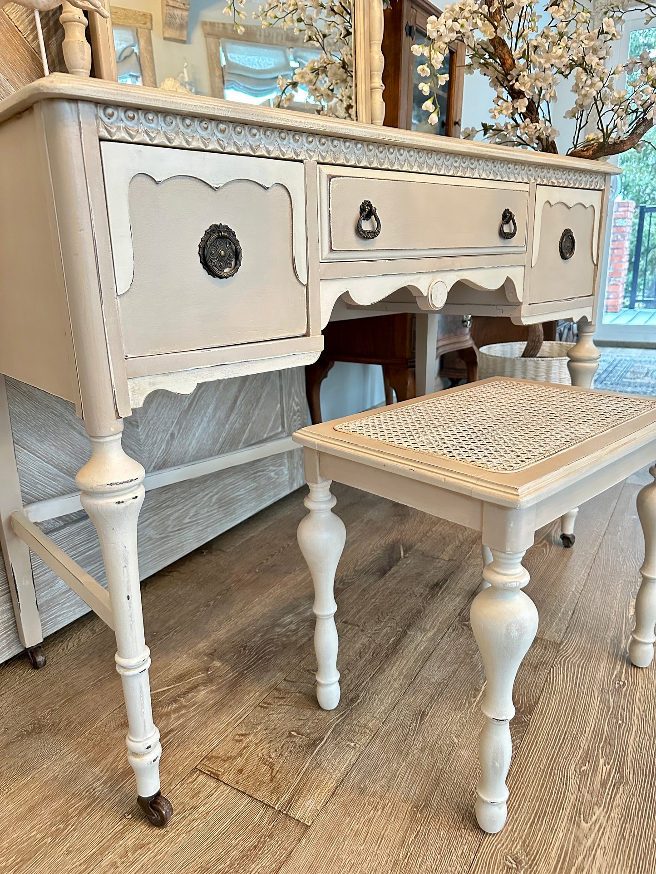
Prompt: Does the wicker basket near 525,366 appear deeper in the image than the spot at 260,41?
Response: Yes.

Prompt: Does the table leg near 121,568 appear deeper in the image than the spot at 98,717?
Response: No.

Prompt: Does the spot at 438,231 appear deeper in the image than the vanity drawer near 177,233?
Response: Yes.

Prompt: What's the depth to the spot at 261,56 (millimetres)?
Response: ~1403 millimetres.

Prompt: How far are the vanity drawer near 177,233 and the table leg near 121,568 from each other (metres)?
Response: ~0.41 metres.

